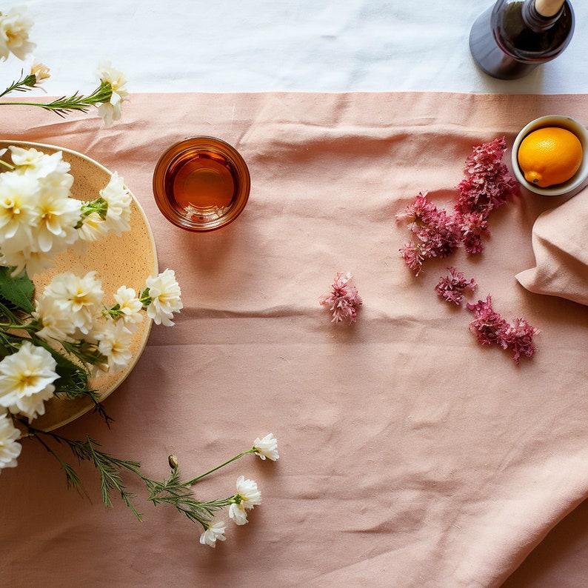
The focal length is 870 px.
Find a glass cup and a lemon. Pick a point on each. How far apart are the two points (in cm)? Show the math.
Glass cup: at (201, 184), depth ≈ 75.6 cm
Lemon: at (549, 156), depth ≈ 72.8 cm
Offset across the image ≈ 29.5 cm
Depth offset = 75.6 - 72.8 = 2.8 cm
Straight-line distance = sqrt(offset across the image^2 + depth offset^2) = sqrt(29.5^2 + 2.8^2) = 29.6 cm
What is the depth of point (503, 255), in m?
0.78
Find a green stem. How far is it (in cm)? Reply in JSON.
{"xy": [218, 467], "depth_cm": 74.4}
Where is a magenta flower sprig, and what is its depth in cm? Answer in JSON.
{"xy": [466, 209], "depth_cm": 77.3}
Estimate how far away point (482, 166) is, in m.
0.76
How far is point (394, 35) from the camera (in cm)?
78.2
